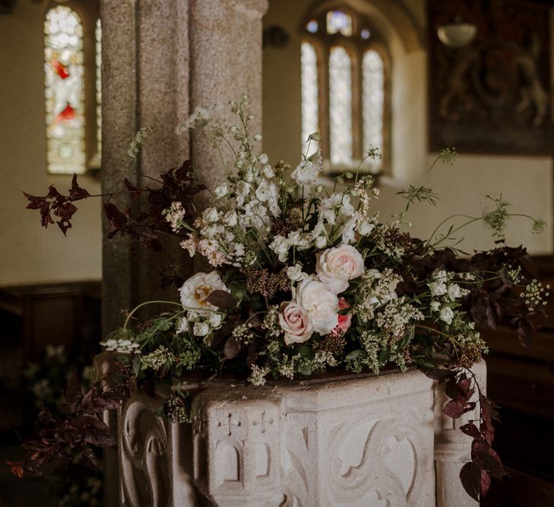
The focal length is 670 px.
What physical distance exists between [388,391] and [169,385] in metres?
0.55

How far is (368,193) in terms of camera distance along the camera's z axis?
6.29 feet

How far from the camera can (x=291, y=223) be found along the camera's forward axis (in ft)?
5.69

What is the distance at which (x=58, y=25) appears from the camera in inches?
242

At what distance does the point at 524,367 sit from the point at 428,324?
4.00 feet

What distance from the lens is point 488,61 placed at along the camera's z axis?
8211 millimetres

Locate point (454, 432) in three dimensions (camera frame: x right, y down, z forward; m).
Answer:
(0.48, 0.49, 1.83)

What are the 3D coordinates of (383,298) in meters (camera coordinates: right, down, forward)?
(0.26, 0.11, 1.65)

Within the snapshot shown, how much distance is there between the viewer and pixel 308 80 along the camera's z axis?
297 inches

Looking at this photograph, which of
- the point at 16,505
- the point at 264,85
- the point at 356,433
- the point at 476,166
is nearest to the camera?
the point at 356,433

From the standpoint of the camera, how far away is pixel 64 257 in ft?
19.7

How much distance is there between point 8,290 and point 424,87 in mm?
5088

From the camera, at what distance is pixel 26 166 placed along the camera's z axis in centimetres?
569

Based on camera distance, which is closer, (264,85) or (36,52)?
(36,52)

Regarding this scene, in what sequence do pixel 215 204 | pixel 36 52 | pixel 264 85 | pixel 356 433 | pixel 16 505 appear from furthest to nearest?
pixel 264 85 > pixel 36 52 > pixel 16 505 > pixel 215 204 > pixel 356 433

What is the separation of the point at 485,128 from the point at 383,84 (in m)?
1.40

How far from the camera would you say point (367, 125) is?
795 centimetres

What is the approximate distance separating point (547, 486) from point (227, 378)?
137 centimetres

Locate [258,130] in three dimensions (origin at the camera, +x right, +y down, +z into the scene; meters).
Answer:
(-0.06, -0.43, 2.34)

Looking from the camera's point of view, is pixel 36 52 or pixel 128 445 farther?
pixel 36 52

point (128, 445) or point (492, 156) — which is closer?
point (128, 445)

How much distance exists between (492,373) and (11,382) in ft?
11.3

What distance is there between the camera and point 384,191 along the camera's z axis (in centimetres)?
746
